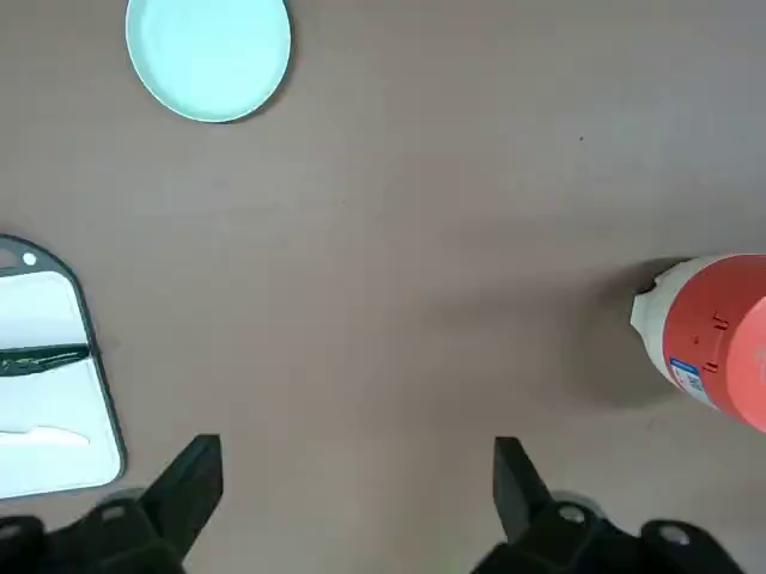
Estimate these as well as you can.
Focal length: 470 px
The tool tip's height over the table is 41.5 cm.
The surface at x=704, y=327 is 12.5 cm above the table.
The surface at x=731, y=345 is 16.1 cm above the table.
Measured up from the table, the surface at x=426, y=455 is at 0.0 cm.
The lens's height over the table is 55.9 cm.
